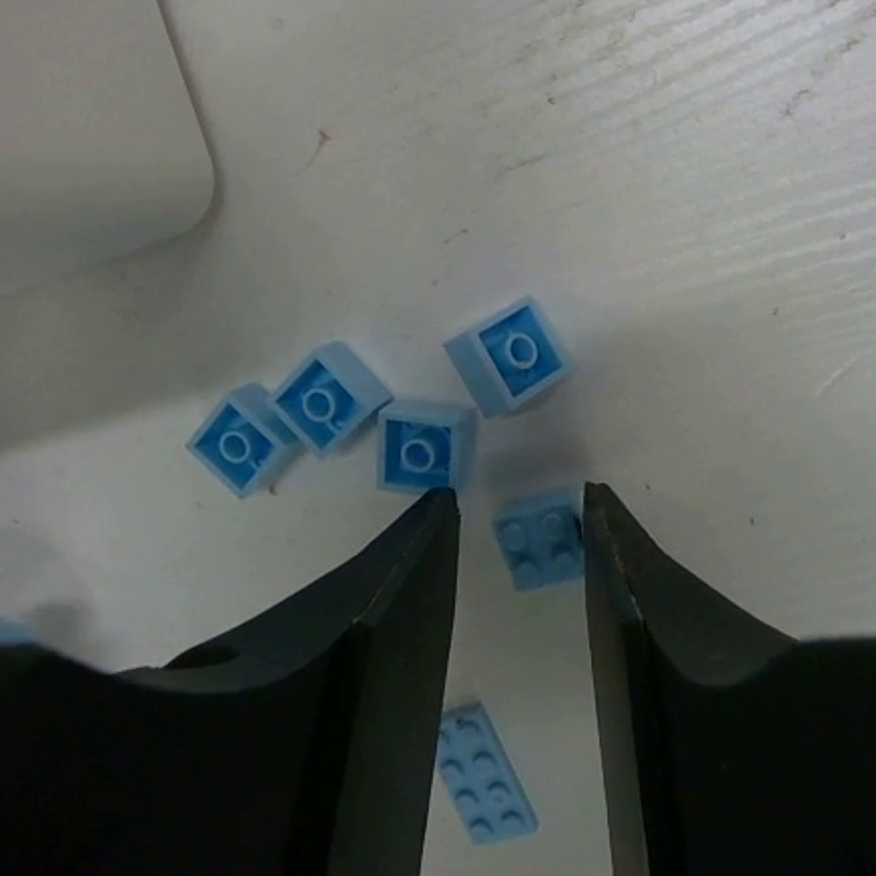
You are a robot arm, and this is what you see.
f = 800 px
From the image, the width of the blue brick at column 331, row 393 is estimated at 1.8 centimetres.
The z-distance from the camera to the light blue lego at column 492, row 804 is 17.6 centimetres.
